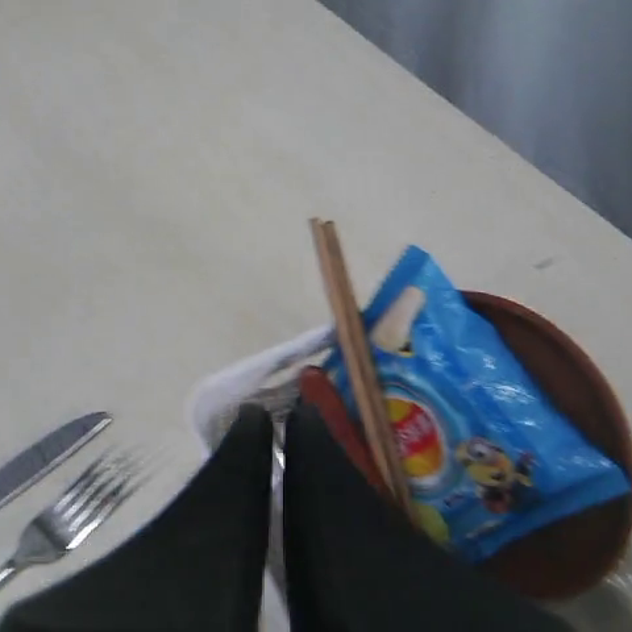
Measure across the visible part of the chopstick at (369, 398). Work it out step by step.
True size ~ 13.8 cm
Edge pixels: (319, 220), (399, 503)
Apparent size = sqrt((399 - 319)**2 + (503 - 220)**2) = 294 px
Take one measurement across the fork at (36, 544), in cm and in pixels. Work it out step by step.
True size ~ 2.2 cm
Edge pixels: (23, 530), (52, 561)
Apparent size = sqrt((52 - 23)**2 + (561 - 530)**2) = 42 px
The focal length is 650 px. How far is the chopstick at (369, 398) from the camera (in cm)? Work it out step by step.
Depth = focal length * true size / apparent size = 650 * 13.8 / 294 = 30.5 cm
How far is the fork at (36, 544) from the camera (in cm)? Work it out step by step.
Depth = focal length * true size / apparent size = 650 * 2.2 / 42 = 34.0 cm
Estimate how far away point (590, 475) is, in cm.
25.5
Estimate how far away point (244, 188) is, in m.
0.467
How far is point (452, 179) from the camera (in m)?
0.495
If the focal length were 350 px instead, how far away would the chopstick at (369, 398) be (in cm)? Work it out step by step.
Depth = focal length * true size / apparent size = 350 * 13.8 / 294 = 16.4 cm
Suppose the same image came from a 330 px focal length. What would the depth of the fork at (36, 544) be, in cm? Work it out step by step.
Depth = focal length * true size / apparent size = 330 * 2.2 / 42 = 17.3 cm
